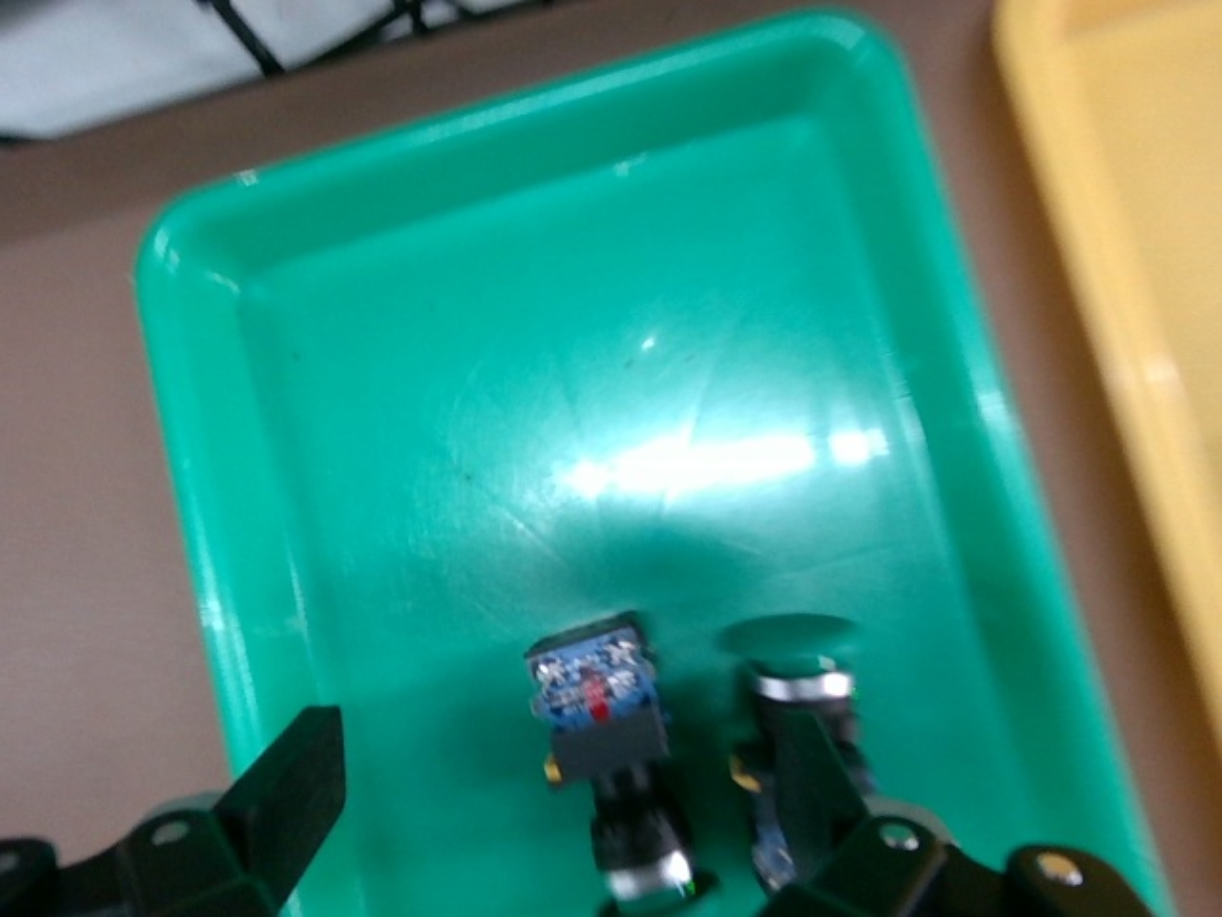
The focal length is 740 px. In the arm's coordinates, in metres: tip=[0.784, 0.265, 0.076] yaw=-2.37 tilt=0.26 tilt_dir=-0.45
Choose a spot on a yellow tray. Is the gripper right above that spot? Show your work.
Yellow tray: at (1114, 81)
Where the gripper would land: (593, 688)
Error right in the picture: about 0.173 m
Error up in the picture: about 0.190 m
Picture right, in the arm's axes = (cos(yaw), sin(yaw)) = (cos(-2.37), sin(-2.37)) = (-0.717, -0.697)
Picture up, in the arm's axes = (-sin(yaw), cos(yaw)) = (0.697, -0.717)
Move = error right * picture right + error up * picture up = 0.173 * (-0.717, -0.697) + 0.190 * (0.697, -0.717) = (0.008, -0.257) m
Target = tip + move = (0.784, 0.265) + (0.008, -0.257) = (0.792, 0.008) m
Length of the move = sqrt(0.008^2 + (-0.257)^2) = 0.257 m
Lined up (within 0.02 m)? 0.257 >= 0.02, so no
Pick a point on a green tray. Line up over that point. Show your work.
Green tray: at (541, 362)
Where the gripper would land: (593, 688)
Error right in the picture: about -0.019 m
Error up in the picture: about 0.104 m
Picture right, in the arm's axes = (cos(yaw), sin(yaw)) = (cos(-2.37), sin(-2.37)) = (-0.717, -0.697)
Picture up, in the arm's axes = (-sin(yaw), cos(yaw)) = (0.697, -0.717)
Move = error right * picture right + error up * picture up = -0.019 * (-0.717, -0.697) + 0.104 * (0.697, -0.717) = (0.086, -0.061) m
Target = tip + move = (0.784, 0.265) + (0.086, -0.061) = (0.870, 0.204) m
Length of the move = sqrt(0.086^2 + (-0.061)^2) = 0.105 m
Lined up to begin with (within 0.02 m)? 0.105 >= 0.02, so no
